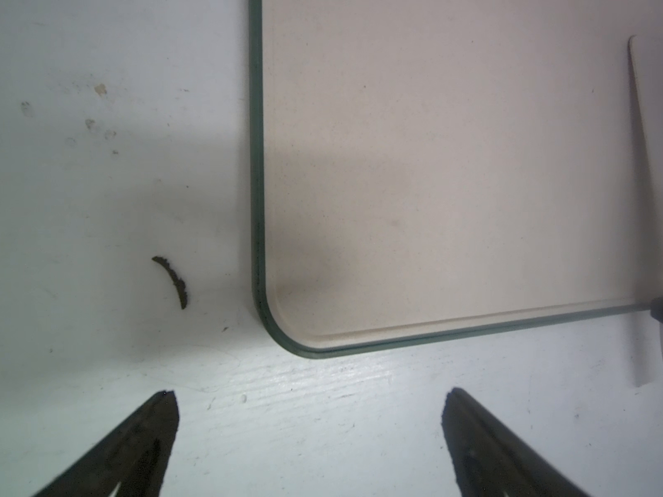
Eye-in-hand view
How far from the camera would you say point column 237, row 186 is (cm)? 13 cm
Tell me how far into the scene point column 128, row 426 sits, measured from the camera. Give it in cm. 7 cm
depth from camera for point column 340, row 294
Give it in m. 0.15 m
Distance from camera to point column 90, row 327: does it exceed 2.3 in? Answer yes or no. yes
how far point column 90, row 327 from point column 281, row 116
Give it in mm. 128 mm
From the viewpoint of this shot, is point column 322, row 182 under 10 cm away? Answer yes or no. no
